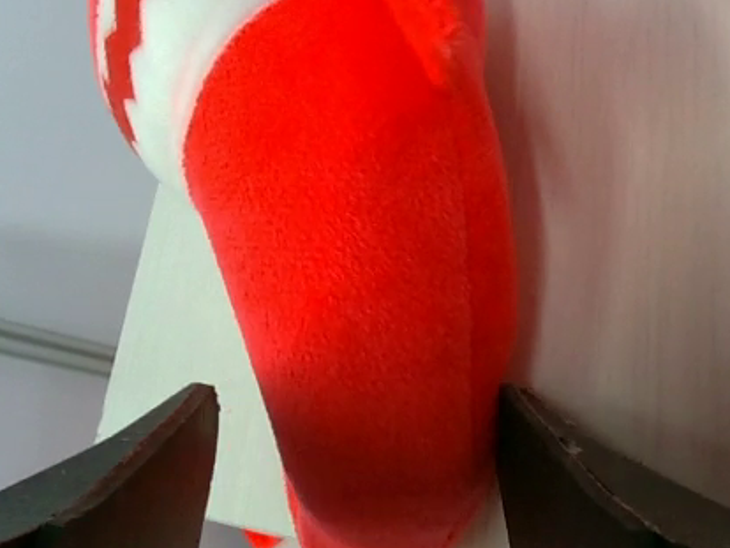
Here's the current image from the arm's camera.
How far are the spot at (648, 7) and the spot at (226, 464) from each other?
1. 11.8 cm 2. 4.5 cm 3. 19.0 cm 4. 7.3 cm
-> 3.
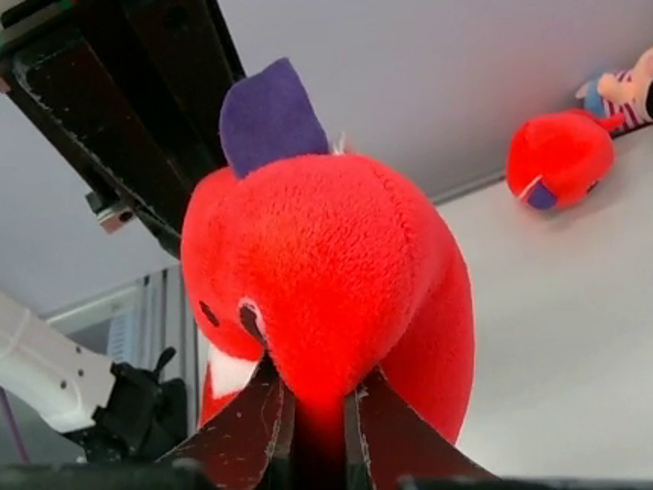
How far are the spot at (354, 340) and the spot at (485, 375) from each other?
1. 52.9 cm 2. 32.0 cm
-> 1.
